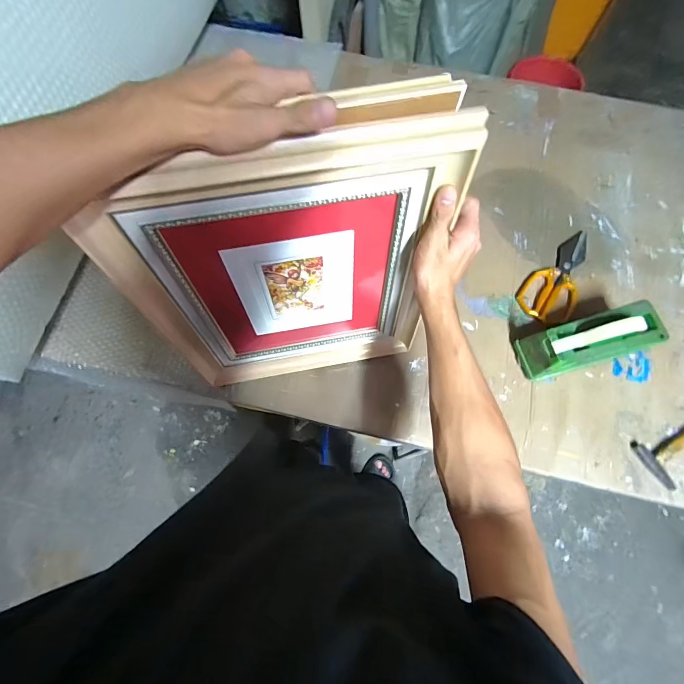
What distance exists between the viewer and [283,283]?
0.450 metres

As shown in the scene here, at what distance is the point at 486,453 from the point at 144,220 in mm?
387

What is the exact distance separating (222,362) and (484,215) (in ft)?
1.991

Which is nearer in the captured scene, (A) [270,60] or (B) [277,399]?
(B) [277,399]

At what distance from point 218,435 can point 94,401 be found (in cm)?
52.7

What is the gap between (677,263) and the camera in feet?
2.388

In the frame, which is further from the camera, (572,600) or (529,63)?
(529,63)

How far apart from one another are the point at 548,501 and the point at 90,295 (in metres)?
1.569

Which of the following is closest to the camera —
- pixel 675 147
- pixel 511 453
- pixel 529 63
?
pixel 511 453

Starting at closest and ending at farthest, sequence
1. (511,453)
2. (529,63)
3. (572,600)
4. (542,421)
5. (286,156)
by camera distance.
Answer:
(286,156)
(511,453)
(542,421)
(572,600)
(529,63)

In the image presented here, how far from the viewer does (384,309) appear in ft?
1.778

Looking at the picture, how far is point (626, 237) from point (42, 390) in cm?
198.3

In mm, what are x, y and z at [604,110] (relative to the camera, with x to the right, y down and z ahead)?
(640, -564, 864)

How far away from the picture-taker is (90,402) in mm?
1429

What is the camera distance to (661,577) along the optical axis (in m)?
1.238

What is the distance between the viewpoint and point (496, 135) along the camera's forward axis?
83.7 centimetres

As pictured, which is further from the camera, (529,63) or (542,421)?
(529,63)

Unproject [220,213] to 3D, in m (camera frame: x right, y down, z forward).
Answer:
(-0.112, -0.119, 0.329)

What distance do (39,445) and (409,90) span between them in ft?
5.697

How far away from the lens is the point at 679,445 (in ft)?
1.980

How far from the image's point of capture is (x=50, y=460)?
136.0 centimetres

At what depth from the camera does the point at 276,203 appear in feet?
1.076

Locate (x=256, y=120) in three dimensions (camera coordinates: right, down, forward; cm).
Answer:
(-6.0, -15.6, 25.0)
